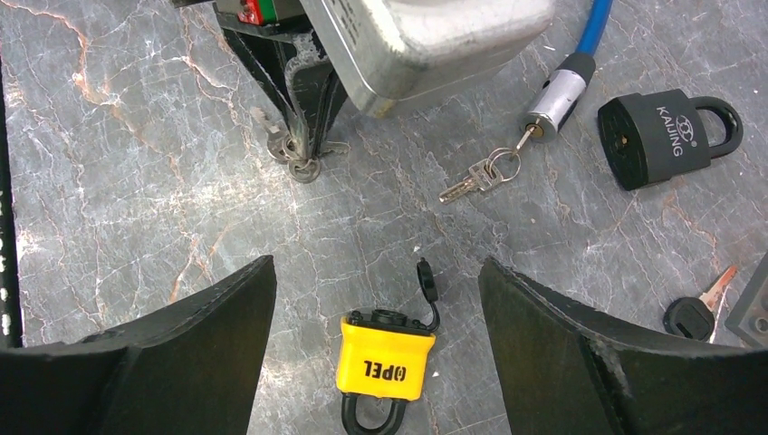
Is a leftward move in the image the correct choice for getting from the yellow padlock at [388, 343] to the black padlock at [657, 147]?
no
When passing the key at [484, 178] over to the black padlock at [657, 147], does the object travel rightward in the photo?
yes
Zoomed in at the bottom of this image and scrolling up, which of the yellow padlock at [388, 343] or the key at [484, 178] comes into view first?
the yellow padlock
